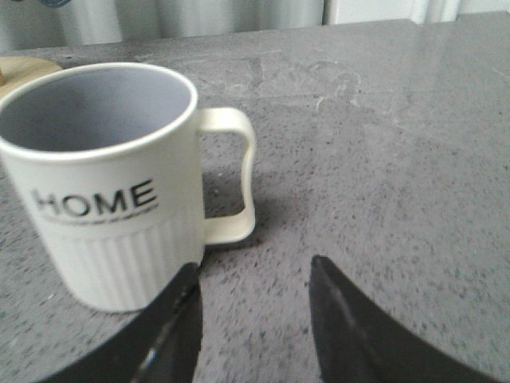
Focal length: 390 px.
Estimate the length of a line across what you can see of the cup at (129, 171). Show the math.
Physical span ≈ 9.8 cm
Edges: (34, 221), (242, 114)
Apparent span = √((242 - 34)² + (221 - 114)²) = 234 px
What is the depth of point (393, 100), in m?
0.374
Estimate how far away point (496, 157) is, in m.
0.302
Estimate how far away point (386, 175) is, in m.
0.284
